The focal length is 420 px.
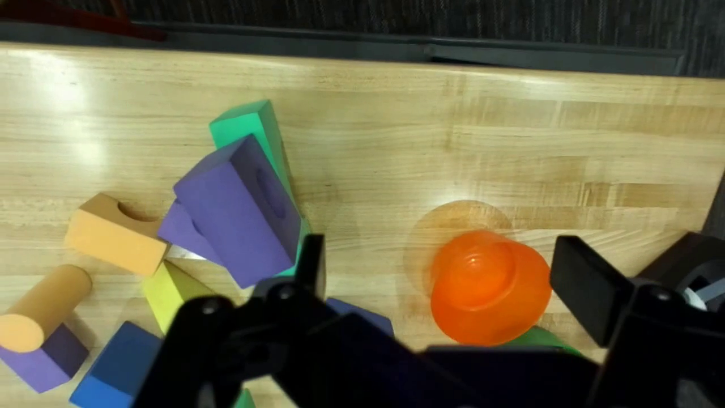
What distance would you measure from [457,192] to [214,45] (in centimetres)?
109.7

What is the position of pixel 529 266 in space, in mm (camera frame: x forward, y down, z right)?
(421, 63, 169)

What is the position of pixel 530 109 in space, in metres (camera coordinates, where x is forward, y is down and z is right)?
(0.386, -0.088, 0.156)

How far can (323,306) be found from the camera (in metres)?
0.109

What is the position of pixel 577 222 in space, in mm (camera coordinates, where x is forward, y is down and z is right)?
(435, 19, 225)

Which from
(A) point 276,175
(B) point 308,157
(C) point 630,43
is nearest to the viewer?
(A) point 276,175

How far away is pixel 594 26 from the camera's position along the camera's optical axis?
137.2 cm

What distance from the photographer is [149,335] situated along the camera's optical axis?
1.417 ft

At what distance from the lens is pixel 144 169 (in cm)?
37.2

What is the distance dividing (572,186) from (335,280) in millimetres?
260

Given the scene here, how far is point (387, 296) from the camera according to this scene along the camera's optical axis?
1.465 feet

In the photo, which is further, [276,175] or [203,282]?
[203,282]

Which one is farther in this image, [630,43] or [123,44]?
[630,43]

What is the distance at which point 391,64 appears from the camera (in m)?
0.361

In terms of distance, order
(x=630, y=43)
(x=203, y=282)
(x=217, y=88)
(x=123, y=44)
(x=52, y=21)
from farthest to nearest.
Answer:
(x=630, y=43), (x=123, y=44), (x=52, y=21), (x=203, y=282), (x=217, y=88)

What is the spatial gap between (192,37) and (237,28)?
134mm

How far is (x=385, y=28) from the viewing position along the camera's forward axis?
1.290m

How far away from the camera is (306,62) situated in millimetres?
354

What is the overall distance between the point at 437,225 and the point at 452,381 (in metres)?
0.352

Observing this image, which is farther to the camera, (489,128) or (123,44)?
(123,44)

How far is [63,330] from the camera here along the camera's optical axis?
0.417 metres

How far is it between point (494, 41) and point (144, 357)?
1317 mm

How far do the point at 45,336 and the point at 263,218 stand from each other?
250mm
